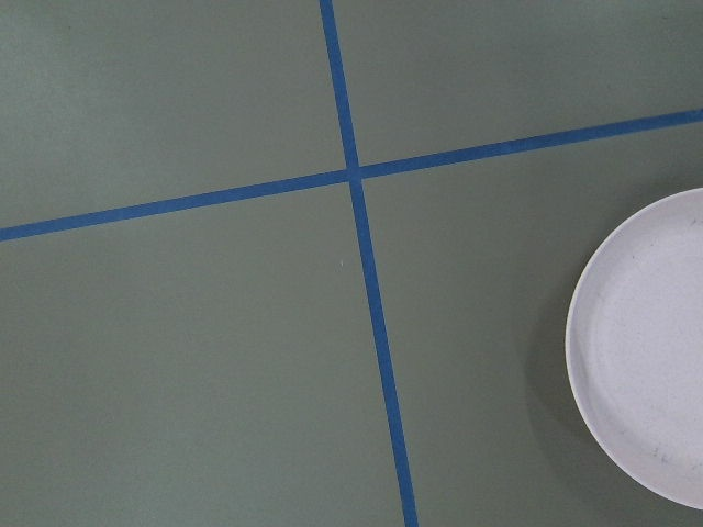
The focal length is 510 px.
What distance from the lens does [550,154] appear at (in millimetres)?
395

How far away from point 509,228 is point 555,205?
0.040 meters

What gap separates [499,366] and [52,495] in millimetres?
366

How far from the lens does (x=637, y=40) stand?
0.395 meters

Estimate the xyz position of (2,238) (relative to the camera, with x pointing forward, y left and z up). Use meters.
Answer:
(0.408, 0.280, 0.022)

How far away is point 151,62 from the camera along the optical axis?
1.342ft

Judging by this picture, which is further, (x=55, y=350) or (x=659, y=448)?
(x=55, y=350)

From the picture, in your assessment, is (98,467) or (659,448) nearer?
(659,448)

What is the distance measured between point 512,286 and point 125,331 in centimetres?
30.5

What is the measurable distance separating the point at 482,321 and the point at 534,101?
17.5 centimetres

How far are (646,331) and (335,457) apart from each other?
0.254 meters

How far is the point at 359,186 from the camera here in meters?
0.400

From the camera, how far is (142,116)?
40.8 centimetres

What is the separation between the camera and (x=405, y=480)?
39.2 centimetres

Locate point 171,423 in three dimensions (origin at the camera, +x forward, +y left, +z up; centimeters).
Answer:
(40.1, 14.1, -12.3)

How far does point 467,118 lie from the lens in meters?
0.398

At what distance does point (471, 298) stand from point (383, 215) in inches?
3.67

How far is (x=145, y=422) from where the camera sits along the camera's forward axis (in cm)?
40.1

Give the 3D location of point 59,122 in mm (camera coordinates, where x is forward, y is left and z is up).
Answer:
(410, 235, 116)

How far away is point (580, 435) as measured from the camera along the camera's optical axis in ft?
1.274
